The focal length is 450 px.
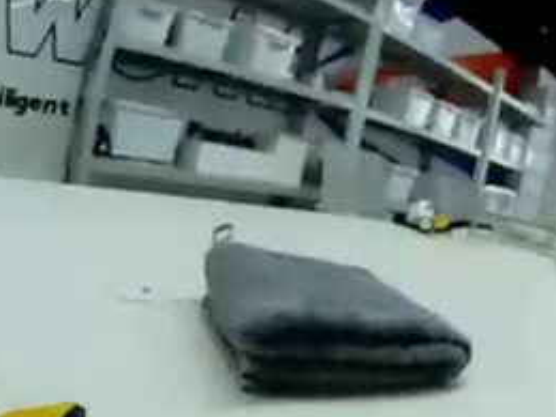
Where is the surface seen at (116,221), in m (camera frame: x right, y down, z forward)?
(-0.253, 0.019, 0.678)

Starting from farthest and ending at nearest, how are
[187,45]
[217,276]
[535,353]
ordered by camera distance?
[187,45] > [535,353] > [217,276]

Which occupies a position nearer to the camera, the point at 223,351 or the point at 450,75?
the point at 223,351

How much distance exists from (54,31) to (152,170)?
1019mm

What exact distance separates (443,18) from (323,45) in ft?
5.179

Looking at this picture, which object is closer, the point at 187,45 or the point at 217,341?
the point at 217,341

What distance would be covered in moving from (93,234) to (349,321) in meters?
0.411

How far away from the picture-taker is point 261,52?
2279 millimetres

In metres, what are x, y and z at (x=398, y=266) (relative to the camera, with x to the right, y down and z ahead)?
(0.206, 0.099, 0.754)

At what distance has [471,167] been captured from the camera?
165.37 inches

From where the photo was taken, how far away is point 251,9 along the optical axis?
9.264 ft

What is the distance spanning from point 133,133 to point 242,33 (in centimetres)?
77.2

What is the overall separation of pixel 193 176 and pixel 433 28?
2.056 m

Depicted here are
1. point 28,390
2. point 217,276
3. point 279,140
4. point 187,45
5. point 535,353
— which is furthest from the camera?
point 279,140

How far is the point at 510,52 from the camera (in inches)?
181.26

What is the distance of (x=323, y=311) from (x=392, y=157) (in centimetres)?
365.4

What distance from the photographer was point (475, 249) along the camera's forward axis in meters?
1.145

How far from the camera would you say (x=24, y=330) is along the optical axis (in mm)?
276

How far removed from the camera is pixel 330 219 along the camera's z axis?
1.196 m

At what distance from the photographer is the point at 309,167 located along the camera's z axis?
116.38 inches

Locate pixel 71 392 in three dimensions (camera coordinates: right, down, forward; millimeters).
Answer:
(-119, 101, 223)

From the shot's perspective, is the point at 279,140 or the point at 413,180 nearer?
the point at 279,140

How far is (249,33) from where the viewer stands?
89.09 inches
